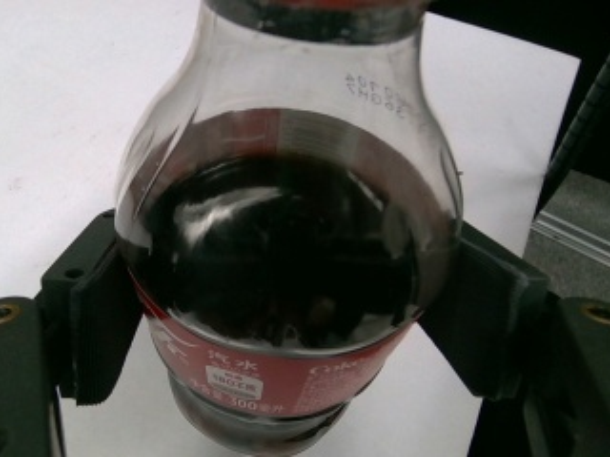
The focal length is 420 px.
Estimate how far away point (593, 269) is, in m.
0.978
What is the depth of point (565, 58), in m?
0.375
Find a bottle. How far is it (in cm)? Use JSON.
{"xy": [286, 219], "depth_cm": 6.5}
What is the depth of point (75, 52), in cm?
33.8
